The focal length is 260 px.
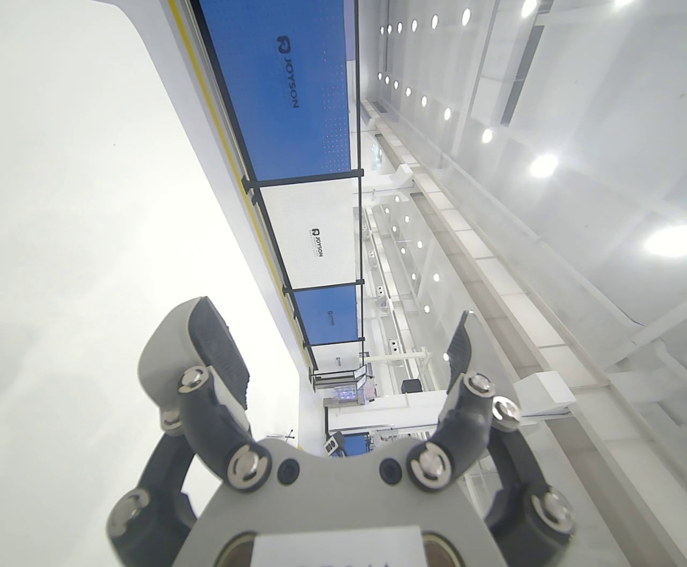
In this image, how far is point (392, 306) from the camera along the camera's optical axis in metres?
6.427

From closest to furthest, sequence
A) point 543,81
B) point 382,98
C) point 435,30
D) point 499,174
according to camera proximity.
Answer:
point 543,81, point 499,174, point 435,30, point 382,98

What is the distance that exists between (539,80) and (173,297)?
5441 millimetres

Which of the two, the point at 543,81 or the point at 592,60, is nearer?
the point at 592,60

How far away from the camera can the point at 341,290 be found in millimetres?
3189

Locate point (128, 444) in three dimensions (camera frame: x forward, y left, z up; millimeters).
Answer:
(223, 201, -135)

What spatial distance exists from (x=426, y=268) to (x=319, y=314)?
3800mm

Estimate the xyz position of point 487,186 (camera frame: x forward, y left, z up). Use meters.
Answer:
(4.774, -2.896, 2.283)

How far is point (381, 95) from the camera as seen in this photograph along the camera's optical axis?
25.467 feet

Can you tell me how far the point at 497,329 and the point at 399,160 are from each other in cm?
519.9

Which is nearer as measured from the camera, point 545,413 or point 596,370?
point 596,370

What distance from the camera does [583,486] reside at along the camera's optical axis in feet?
9.764

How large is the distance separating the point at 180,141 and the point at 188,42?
6.177ft

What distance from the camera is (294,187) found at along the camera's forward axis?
7.311ft

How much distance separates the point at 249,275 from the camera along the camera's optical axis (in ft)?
1.875

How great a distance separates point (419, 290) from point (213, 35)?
5.771 metres

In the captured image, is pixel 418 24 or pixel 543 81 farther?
pixel 418 24

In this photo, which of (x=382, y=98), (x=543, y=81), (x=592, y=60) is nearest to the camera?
(x=592, y=60)

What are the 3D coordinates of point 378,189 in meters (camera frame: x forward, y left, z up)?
(6.616, -1.029, 3.057)

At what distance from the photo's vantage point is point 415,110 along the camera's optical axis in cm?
654.2

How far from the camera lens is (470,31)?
4315mm

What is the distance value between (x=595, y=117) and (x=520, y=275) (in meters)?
2.376

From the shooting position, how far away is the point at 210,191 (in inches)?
16.95
